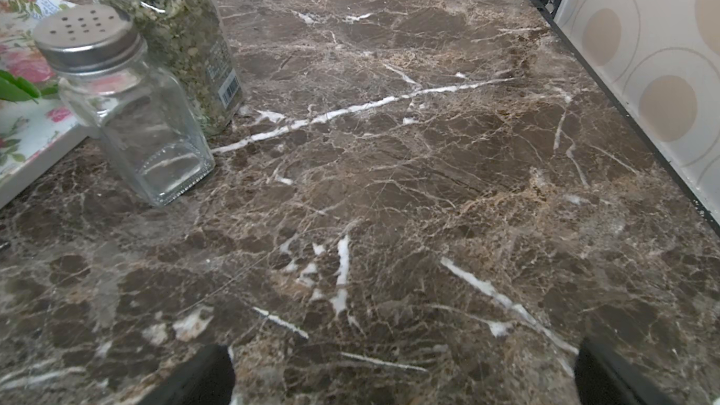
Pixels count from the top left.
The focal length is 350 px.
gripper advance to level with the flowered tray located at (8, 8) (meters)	0.242
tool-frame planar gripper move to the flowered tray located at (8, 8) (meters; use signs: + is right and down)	-0.309, -0.064
